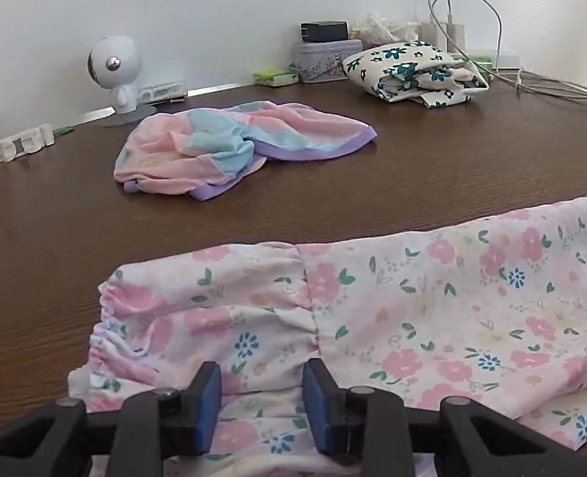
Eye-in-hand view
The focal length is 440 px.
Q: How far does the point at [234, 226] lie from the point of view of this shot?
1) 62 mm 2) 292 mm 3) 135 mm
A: 2
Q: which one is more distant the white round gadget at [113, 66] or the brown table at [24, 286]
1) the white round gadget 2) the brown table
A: 1
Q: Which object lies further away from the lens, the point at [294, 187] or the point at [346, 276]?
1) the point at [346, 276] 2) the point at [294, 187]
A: 2
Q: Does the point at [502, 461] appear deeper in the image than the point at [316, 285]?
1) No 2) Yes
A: 1
